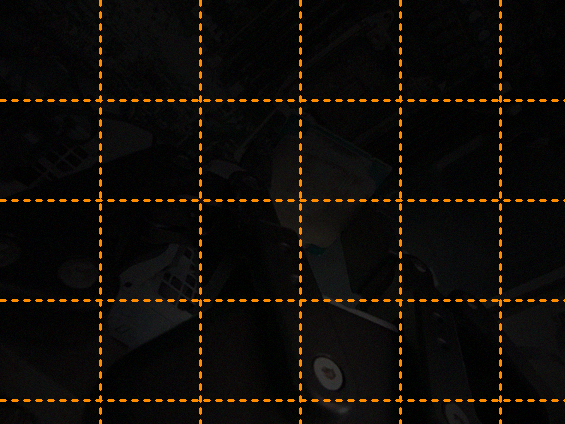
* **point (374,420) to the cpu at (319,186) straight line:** 91 mm.
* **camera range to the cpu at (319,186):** 145 mm.
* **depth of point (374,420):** 66 mm.
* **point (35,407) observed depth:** 57 mm.
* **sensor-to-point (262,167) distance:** 128 mm.
